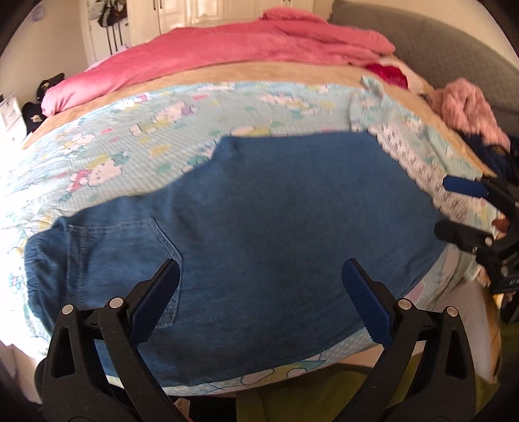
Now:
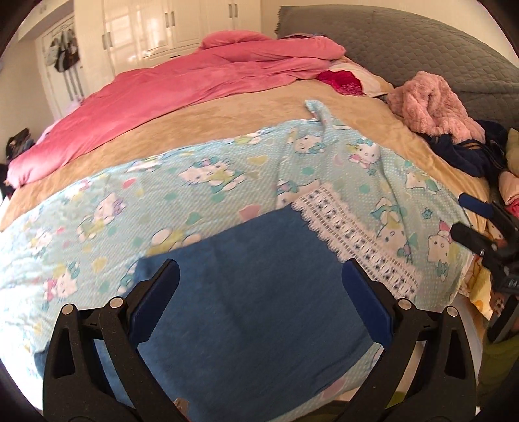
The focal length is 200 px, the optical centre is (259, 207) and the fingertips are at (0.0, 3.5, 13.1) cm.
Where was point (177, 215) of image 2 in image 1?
[258, 120]
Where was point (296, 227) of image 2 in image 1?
[373, 145]
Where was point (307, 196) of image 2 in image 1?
[379, 128]
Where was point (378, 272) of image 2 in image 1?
[437, 193]
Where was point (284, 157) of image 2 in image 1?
[353, 104]
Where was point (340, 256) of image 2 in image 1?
[409, 172]
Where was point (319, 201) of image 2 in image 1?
[388, 133]
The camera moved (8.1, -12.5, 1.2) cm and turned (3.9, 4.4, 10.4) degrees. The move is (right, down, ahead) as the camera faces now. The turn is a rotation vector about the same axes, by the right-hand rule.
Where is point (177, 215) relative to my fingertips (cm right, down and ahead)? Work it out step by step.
Same point in image 1: (258, 120)
Lens distortion: too large to triangulate
Estimated depth: about 29.0 cm
Right of the camera: about -12.7 cm
Down from the camera: about 1.3 cm
Offset = (right, down, depth) - fingertips = (-12.7, 1.3, 29.0) - (0.0, 3.5, 13.1) = (-12.7, -2.2, 15.9) cm
Between the fingers? no
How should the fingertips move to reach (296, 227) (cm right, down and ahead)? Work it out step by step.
Same point in image 1: (373, 145)
Lens distortion: too large to triangulate
Estimated depth: about 25.4 cm
Right of the camera = (x - centre x) * depth / focal length = (296 - 259) * 25.4 / 200 = 4.7 cm
Down from the camera = (y - centre y) * depth / focal length = (227 - 207) * 25.4 / 200 = 2.5 cm
Offset = (right, down, depth) - fingertips = (4.7, 2.5, 25.4) - (0.0, 3.5, 13.1) = (4.7, -1.0, 12.3) cm
Between the fingers? no
